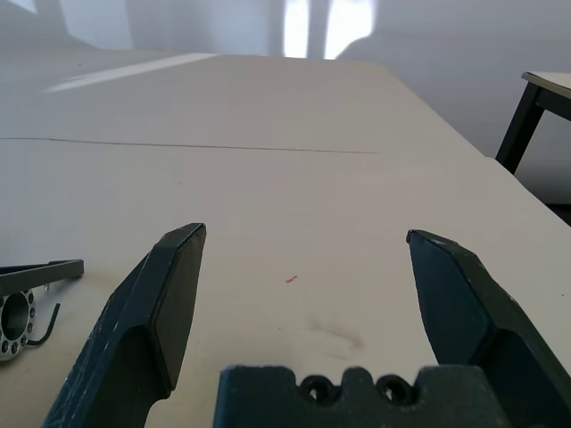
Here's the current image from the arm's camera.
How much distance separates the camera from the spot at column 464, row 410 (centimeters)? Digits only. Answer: 6.0
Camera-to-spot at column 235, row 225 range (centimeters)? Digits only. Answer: 28.5
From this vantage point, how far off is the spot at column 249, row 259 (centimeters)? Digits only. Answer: 25.4
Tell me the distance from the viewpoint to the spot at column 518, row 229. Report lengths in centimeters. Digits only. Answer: 27.9
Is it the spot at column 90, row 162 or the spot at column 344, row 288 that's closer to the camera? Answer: spot at column 344, row 288
